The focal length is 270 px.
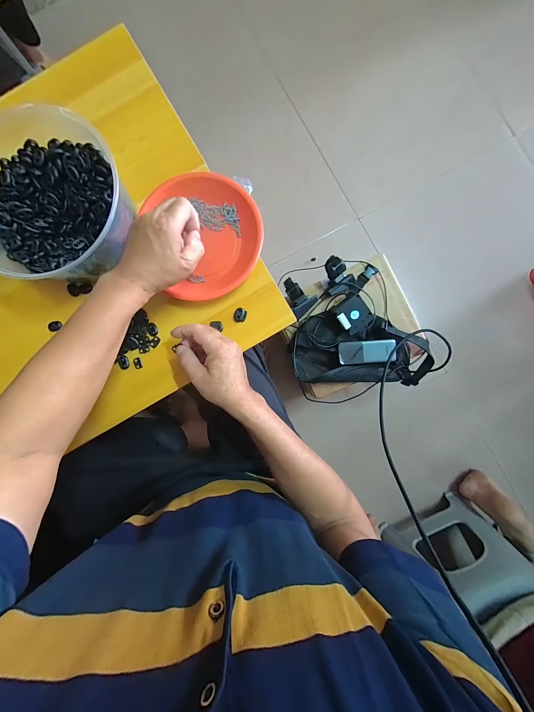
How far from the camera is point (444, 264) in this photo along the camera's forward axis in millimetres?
1259

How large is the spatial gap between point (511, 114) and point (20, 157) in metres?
1.638

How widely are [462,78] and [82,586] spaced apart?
77.65 inches

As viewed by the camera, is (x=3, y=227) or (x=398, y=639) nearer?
(x=398, y=639)

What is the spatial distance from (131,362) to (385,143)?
1722 millimetres

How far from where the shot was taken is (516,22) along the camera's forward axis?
1062mm

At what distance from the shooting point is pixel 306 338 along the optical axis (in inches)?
26.64

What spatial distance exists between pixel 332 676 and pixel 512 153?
1510 mm

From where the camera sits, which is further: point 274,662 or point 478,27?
point 478,27

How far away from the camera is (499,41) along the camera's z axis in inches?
43.14

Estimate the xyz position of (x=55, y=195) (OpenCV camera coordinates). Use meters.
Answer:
(-0.321, -0.243, 0.411)

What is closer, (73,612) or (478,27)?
(73,612)

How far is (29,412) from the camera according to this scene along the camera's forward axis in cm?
26.9

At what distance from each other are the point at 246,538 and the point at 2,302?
54.3 cm

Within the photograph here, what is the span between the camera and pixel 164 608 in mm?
213

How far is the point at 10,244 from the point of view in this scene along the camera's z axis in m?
0.398

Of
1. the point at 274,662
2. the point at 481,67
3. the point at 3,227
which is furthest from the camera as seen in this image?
the point at 481,67

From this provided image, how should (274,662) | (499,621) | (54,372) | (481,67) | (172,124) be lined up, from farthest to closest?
(481,67), (499,621), (172,124), (54,372), (274,662)

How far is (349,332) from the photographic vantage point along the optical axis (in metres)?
0.658

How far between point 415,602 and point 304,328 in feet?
1.748

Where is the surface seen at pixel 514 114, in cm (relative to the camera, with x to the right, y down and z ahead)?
(98.1, -95.5, 106.9)

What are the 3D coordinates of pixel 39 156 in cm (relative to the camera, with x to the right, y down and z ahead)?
(-33.5, -29.3, 39.8)

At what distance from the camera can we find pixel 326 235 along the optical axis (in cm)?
92.8
